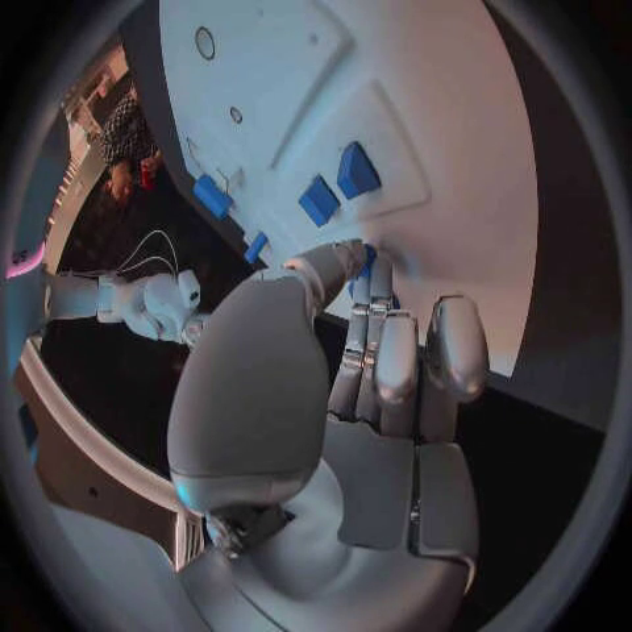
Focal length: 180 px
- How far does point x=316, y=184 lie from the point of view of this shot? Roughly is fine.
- Somewhere near 0.10 meters.
